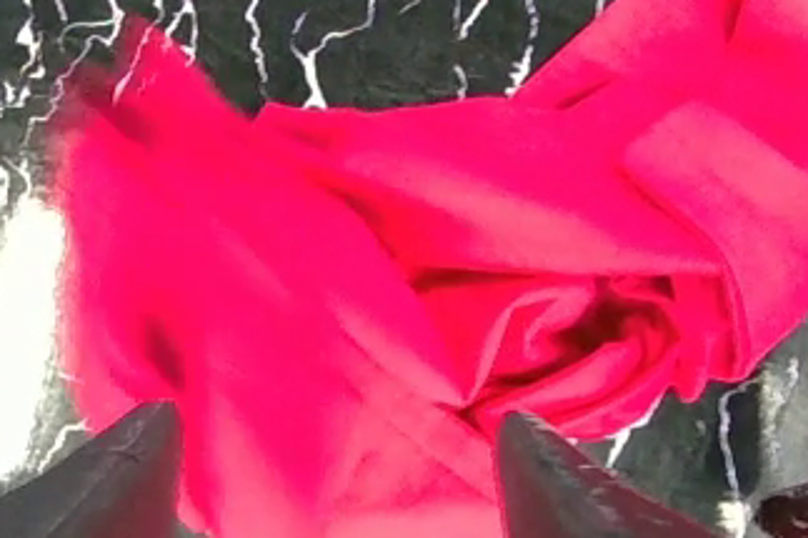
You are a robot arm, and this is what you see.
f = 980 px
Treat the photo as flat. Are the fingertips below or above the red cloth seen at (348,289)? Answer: below
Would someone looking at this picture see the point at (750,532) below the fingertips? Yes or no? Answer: yes
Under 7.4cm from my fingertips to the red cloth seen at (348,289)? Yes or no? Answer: no
